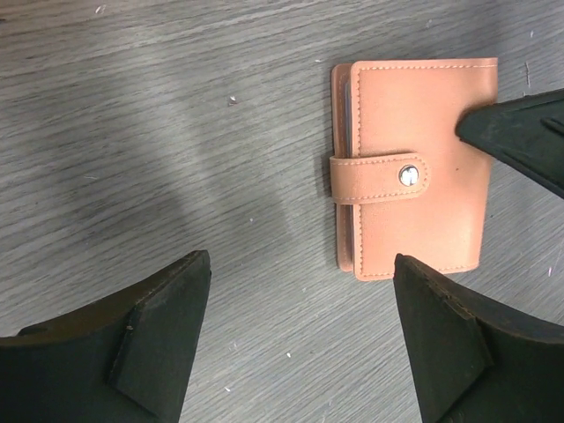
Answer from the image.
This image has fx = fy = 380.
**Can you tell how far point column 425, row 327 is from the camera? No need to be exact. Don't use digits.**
eleven centimetres

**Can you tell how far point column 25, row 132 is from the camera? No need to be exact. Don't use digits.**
thirteen centimetres

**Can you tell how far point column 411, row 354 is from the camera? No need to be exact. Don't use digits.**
twelve centimetres

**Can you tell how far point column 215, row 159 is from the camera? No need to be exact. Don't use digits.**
sixteen centimetres

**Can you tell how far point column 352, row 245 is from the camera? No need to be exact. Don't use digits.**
nineteen centimetres

